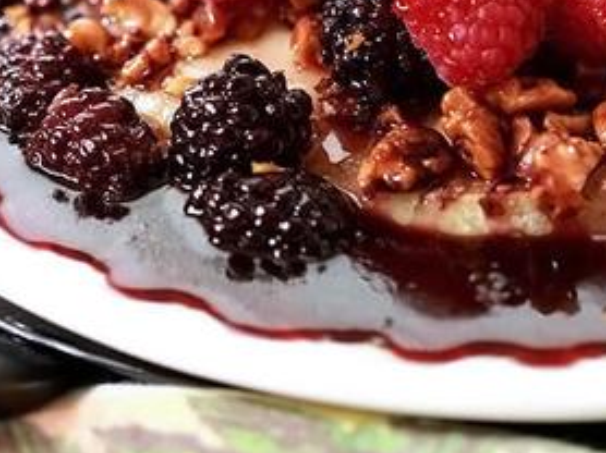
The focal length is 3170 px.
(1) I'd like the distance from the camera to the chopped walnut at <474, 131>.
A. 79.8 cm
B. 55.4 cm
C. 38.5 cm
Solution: C.
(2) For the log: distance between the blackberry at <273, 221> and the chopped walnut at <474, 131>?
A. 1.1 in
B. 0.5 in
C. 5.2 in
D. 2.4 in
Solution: A.
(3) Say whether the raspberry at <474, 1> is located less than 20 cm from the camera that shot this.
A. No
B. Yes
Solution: A.
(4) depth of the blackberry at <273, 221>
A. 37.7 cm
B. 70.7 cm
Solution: A.
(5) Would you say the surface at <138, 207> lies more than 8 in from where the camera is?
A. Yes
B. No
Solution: A.
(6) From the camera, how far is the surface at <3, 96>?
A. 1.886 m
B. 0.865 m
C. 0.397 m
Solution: C.
